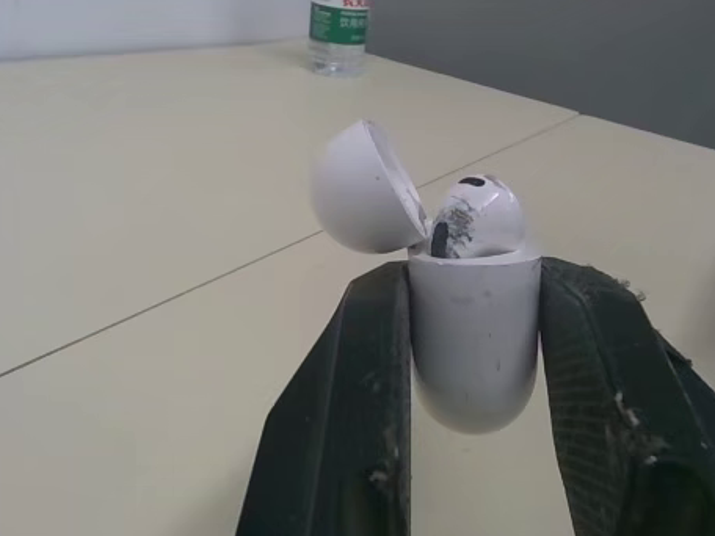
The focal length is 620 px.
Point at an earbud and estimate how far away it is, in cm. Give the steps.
Pixel: (479, 221)
Edges: (436, 217), (522, 217)
Size in the image = 522 - 436 = 86 px
True size ≈ 1.3 cm
Distance from the camera = focal length * true size / size in the image = 620 * 1.3 / 86 = 9.4 cm
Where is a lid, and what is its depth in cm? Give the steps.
Pixel: (367, 206)
Edges: (334, 139), (390, 251)
Size in the image = sqrt((390 - 334)^2 + (251 - 139)^2) = 125 px
True size ≈ 1.8 cm
Distance from the camera = focal length * true size / size in the image = 620 * 1.8 / 125 = 8.9 cm
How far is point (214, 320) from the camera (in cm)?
25.4
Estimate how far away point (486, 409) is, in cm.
9.0
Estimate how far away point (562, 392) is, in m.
0.079
